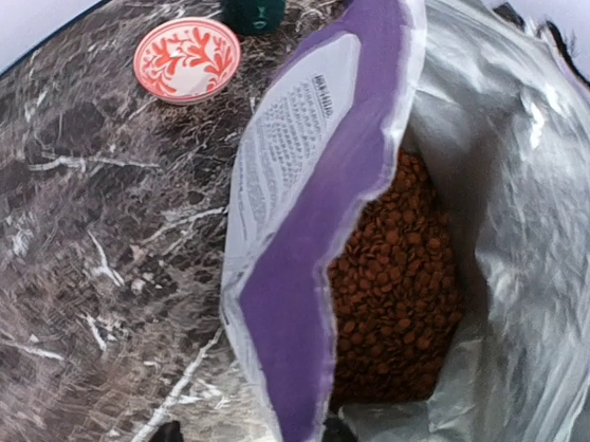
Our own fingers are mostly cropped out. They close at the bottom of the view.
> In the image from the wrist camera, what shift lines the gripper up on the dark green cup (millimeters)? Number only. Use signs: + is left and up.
(-8, +188)
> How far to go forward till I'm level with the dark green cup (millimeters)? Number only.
380
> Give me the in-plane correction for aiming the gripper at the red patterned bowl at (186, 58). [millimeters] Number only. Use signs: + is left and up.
(+72, +130)
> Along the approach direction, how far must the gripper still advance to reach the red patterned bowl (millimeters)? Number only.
385
